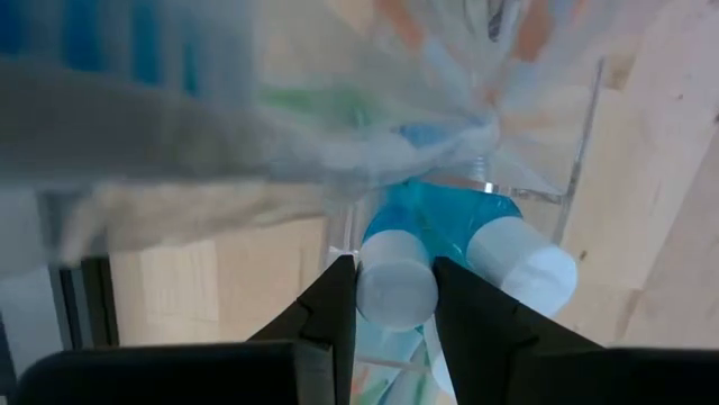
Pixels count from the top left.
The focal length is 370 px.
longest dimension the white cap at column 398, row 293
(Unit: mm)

around 27 millimetres

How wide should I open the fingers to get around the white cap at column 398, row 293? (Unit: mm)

around 19 millimetres

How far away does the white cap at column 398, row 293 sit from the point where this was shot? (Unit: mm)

around 90 millimetres

